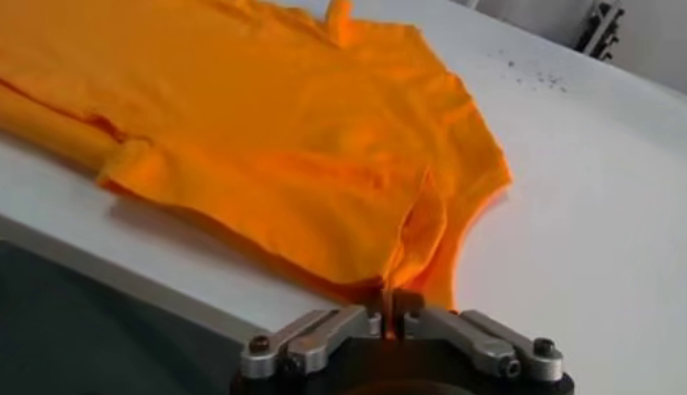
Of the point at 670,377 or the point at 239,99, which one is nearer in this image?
the point at 670,377

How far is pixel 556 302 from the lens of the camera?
262 mm

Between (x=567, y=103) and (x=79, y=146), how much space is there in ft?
1.573

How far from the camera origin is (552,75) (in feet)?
1.752

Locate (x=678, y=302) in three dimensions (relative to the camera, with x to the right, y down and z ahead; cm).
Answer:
(23.7, 7.4, 28.9)

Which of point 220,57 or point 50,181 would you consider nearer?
point 50,181

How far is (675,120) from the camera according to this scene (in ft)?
1.752

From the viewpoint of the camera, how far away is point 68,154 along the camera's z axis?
10.21 inches

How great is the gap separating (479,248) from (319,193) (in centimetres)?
11.2

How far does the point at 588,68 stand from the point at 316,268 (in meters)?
0.543

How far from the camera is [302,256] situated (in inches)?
9.40

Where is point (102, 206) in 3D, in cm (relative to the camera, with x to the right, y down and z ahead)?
(-12.9, 0.5, 23.7)

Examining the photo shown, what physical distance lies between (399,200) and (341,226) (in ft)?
0.157

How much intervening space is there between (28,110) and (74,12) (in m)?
0.141

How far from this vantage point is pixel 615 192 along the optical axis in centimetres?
37.3

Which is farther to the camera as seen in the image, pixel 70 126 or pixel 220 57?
pixel 220 57

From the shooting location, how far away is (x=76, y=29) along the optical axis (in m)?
0.347

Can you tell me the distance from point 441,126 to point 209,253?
0.737 ft

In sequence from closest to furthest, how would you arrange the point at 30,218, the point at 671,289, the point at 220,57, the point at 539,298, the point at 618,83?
the point at 30,218 → the point at 539,298 → the point at 671,289 → the point at 220,57 → the point at 618,83

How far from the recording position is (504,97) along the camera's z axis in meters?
0.453

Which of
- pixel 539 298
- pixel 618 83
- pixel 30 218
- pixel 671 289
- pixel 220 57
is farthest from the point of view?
pixel 618 83

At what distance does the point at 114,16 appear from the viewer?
0.373 m

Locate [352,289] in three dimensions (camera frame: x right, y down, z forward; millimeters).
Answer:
(5, 54, 255)
